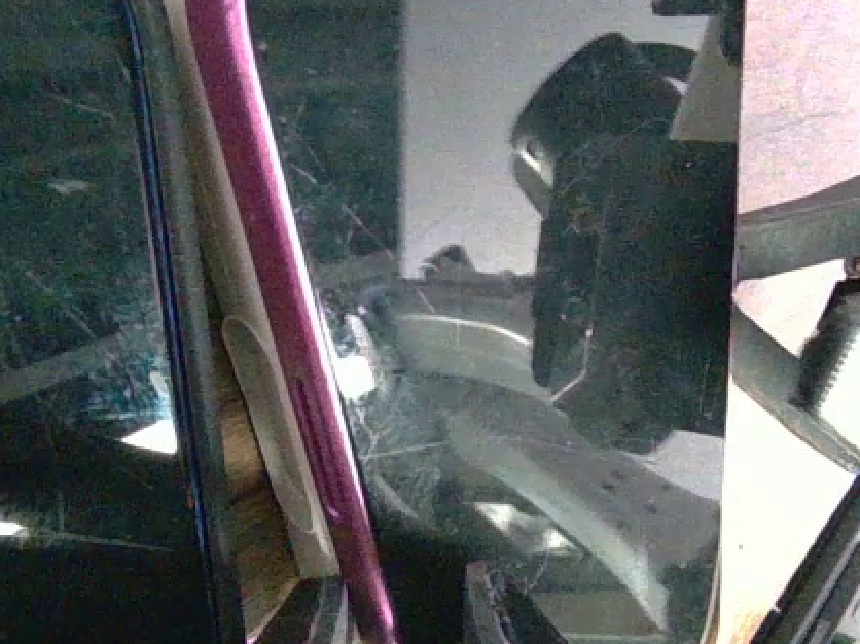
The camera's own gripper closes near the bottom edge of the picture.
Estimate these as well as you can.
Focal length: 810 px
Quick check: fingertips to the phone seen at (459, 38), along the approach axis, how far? About 0.5 in.
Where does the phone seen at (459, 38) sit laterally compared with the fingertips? Right by 0.2 in.
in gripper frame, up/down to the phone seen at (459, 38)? Up by 2.5 in.
